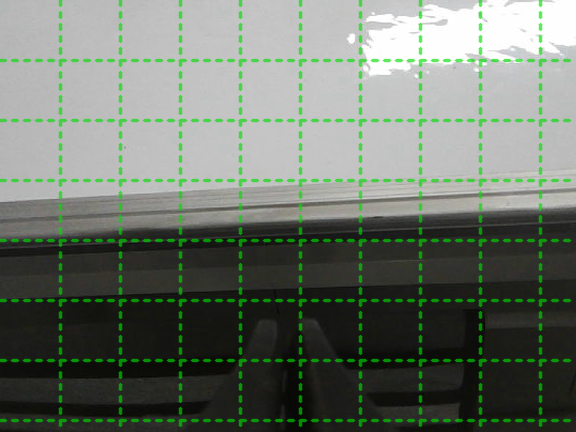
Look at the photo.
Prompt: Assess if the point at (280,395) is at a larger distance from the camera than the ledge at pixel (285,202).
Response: no

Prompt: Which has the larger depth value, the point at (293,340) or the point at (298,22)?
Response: the point at (298,22)

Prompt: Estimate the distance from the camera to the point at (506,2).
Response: approx. 24.4 centimeters

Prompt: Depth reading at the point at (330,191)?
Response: approx. 24.2 centimeters

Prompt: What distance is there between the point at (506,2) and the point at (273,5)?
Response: approx. 10.9 centimeters

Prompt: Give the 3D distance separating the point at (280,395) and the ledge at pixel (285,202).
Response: approx. 15.6 centimeters

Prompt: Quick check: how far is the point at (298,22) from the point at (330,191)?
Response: approx. 8.5 centimeters

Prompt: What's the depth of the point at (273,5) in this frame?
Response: approx. 25.8 centimeters

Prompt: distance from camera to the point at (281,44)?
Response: approx. 25.5 centimeters

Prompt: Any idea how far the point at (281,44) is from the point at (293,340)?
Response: approx. 18.5 centimeters

